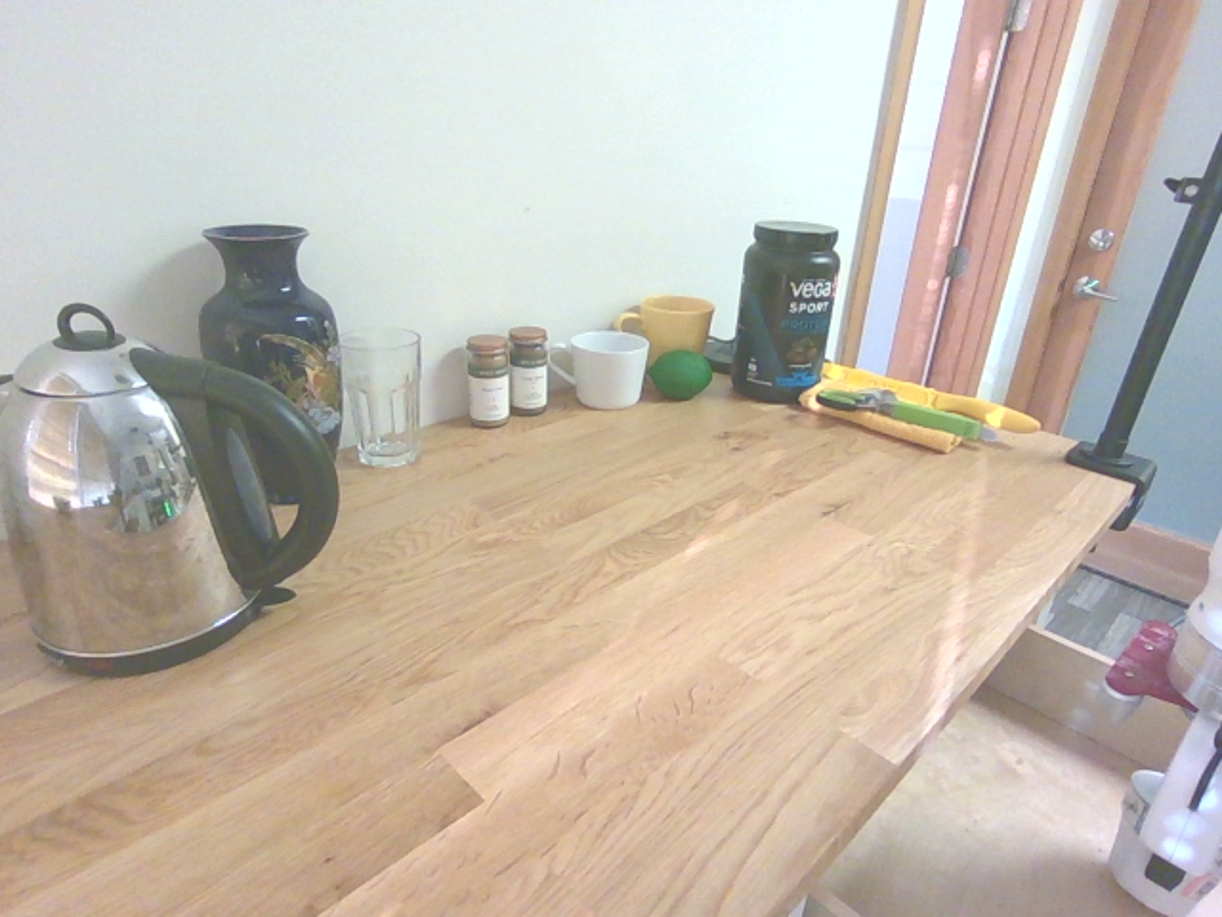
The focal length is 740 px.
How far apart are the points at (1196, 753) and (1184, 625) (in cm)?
8.4
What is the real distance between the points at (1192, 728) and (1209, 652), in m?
0.050
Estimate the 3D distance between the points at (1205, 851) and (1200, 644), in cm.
12.0
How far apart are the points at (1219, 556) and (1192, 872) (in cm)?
19.0
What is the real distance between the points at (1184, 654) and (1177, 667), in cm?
1.3
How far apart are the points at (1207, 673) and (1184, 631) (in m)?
0.031
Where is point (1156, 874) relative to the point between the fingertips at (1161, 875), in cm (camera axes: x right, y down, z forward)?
-0.9, -0.5, -0.6
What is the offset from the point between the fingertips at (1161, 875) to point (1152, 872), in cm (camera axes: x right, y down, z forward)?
-1.0, -0.5, -0.4
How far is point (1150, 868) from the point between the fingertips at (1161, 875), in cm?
1.5
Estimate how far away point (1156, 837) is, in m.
0.457
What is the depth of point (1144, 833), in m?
0.462
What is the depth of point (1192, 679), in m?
0.478
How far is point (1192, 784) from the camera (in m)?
0.441
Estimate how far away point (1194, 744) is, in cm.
45.6
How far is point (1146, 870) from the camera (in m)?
0.558
